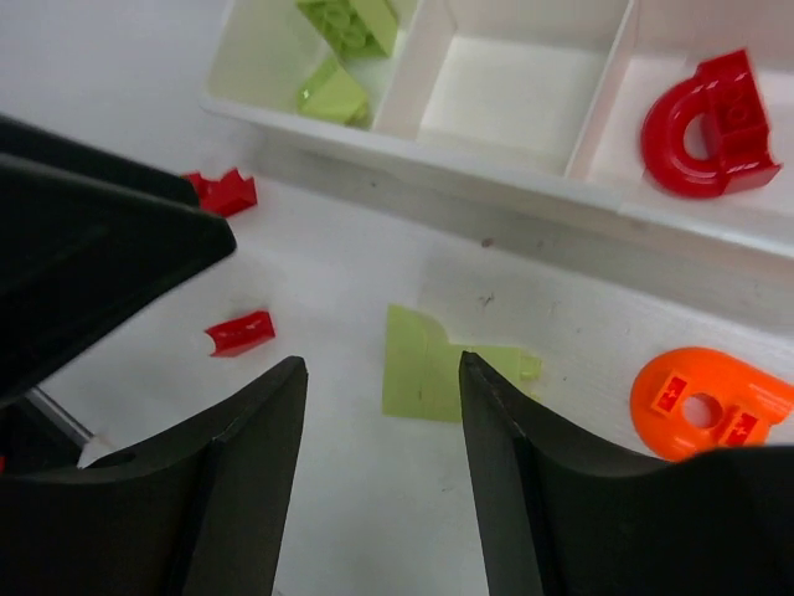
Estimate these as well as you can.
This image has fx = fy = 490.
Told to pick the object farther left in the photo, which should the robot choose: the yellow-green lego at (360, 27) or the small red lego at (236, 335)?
The small red lego
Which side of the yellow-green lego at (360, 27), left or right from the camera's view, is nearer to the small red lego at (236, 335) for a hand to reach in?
Left
